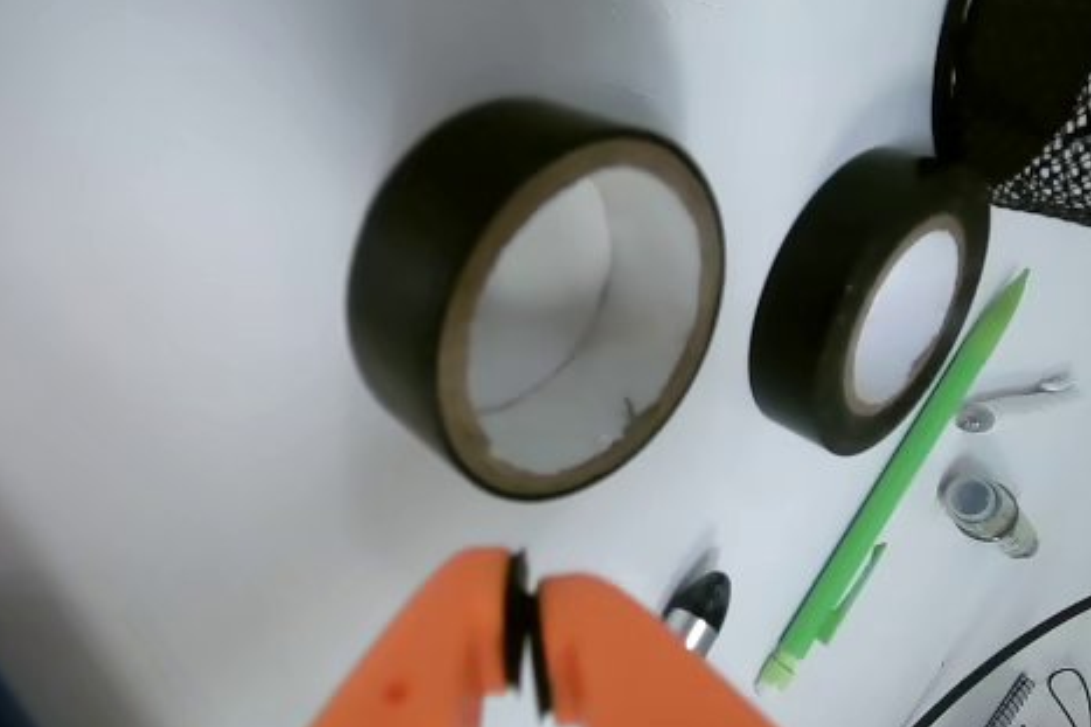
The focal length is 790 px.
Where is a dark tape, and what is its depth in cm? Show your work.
Pixel: (888, 197)
Opposite edges: (799, 431), (932, 166)
Apparent size = √((932 - 799)² + (431 - 166)²) = 297 px
Physical size ≈ 5.6 cm
Distance from the camera = focal length · physical size / apparent size = 790 · 5.6 / 297 = 14.9 cm
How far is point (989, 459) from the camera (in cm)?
31.0
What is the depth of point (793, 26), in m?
0.13
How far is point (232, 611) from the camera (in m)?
0.10
